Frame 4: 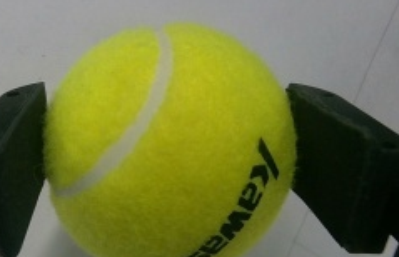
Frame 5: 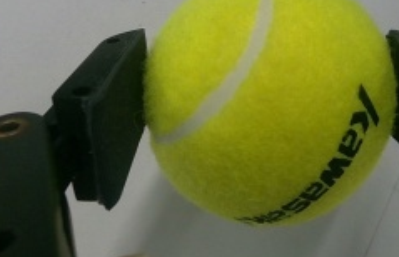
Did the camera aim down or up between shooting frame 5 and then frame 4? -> Up.
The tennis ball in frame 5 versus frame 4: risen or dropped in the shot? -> Risen.
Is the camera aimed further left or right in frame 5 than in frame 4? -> Left.
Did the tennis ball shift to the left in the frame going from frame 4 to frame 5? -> No.
